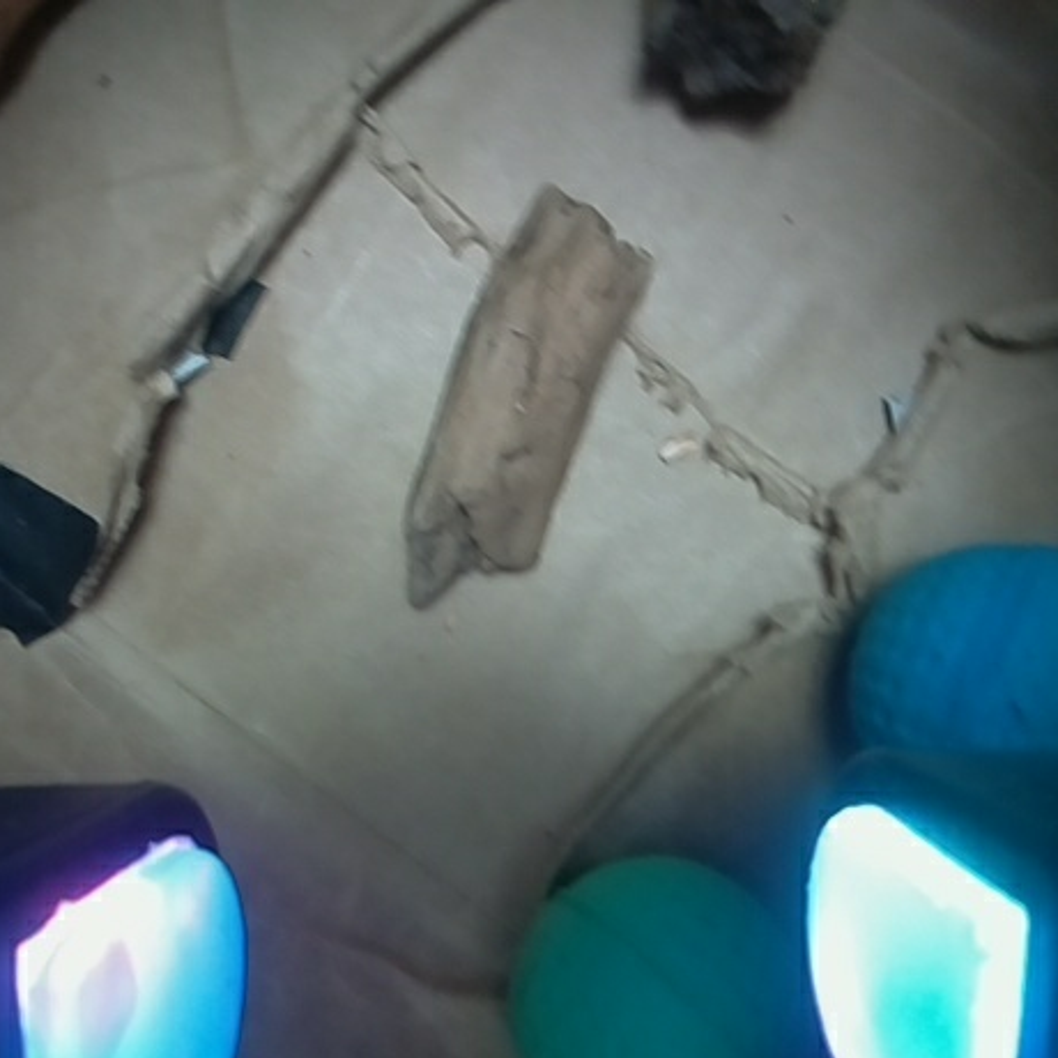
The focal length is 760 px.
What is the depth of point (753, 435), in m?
0.124
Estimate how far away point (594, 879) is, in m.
0.106
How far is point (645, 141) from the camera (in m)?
0.121
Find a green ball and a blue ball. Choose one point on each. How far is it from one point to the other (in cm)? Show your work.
Green ball: at (654, 990), depth ≈ 9.0 cm
Blue ball: at (1001, 645), depth ≈ 9.4 cm
Gap in the image plane ≈ 6.2 cm
Depth gap = 9.4 - 9.0 = 0.4 cm
Straight-line distance = √(gap in the image plane² + depth gap²) = √(6.2² + 0.4²) = 6.2 cm
